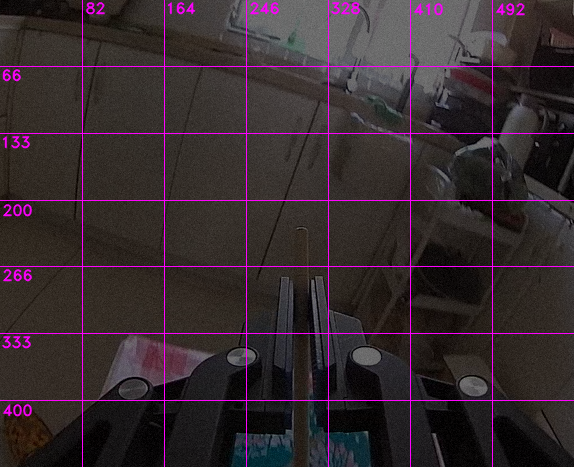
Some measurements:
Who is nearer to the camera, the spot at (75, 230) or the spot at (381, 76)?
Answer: The spot at (75, 230) is closest.
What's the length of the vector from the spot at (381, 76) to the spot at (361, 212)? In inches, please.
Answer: It comes to 29.8 inches.
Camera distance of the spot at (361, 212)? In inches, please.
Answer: Maybe 44.6 inches.
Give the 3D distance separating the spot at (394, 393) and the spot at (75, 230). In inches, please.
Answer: It's about 55.1 inches.
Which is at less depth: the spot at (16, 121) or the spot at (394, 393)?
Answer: The spot at (394, 393) is the nearer one.
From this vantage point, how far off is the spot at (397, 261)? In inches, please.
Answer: 42.6 inches.
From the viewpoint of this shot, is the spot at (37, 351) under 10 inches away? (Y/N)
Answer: N
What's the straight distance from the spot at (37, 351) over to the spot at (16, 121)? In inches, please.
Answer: Close to 33.0 inches.
